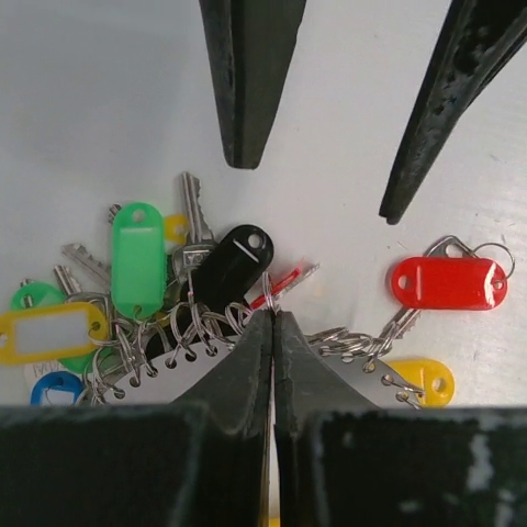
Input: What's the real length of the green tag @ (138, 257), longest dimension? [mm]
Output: 48
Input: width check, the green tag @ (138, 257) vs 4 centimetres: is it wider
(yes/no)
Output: No.
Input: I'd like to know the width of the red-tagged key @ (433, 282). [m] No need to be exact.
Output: 0.02
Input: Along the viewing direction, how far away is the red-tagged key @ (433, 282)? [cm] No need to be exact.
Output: 20
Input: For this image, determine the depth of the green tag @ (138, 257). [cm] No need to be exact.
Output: 19
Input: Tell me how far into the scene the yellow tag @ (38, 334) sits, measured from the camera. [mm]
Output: 194
